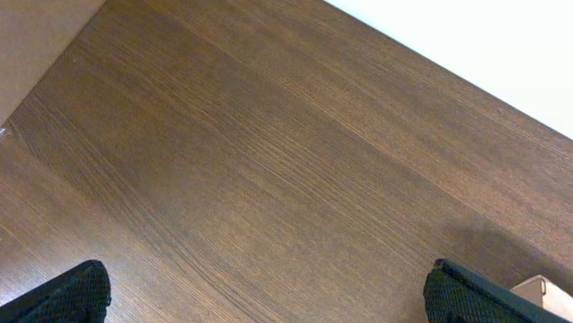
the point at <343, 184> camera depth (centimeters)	43
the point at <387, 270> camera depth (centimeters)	41
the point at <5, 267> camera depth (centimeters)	42
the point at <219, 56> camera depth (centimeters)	47
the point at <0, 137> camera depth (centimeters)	46
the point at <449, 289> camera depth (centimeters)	8
